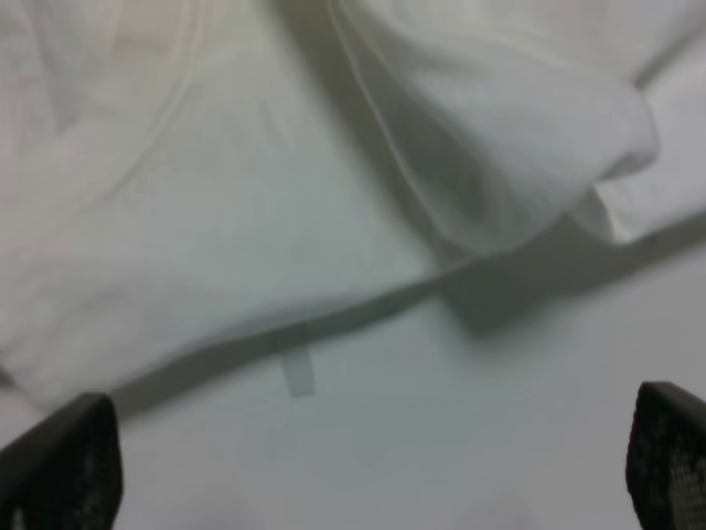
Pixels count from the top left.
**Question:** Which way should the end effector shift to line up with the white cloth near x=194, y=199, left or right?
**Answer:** From what I can see, left.

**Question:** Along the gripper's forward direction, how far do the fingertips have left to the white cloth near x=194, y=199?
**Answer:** Around 9.9 cm forward.

